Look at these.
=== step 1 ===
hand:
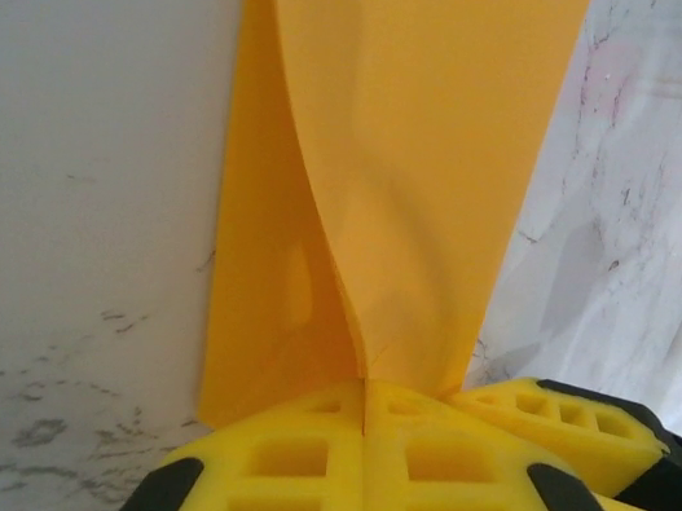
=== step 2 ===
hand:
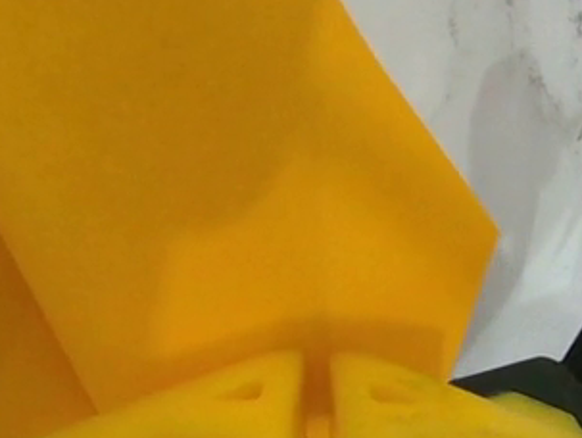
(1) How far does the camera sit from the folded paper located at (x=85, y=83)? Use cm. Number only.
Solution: 7.3
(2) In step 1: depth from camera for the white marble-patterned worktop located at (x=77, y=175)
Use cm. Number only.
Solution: 5.9
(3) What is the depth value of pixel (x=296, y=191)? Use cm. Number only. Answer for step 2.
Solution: 8.7
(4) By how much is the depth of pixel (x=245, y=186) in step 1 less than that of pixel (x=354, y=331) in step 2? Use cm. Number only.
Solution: 2.3
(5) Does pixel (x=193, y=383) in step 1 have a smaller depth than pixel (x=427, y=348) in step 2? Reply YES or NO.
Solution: YES
